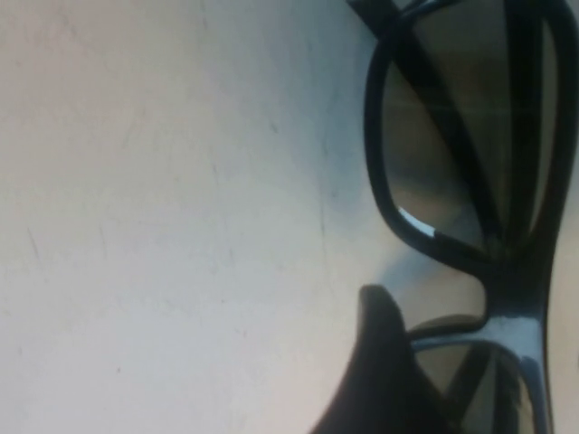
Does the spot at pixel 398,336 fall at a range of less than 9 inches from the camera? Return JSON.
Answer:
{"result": true}
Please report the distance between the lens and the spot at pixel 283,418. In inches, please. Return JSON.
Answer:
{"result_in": 6.8}
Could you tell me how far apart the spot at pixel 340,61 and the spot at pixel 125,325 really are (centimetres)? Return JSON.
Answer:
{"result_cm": 9.9}
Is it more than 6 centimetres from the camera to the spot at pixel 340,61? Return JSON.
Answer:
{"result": true}
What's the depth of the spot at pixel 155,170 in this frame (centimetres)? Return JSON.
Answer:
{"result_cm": 15.4}
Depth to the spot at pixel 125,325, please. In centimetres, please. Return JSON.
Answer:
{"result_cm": 16.7}
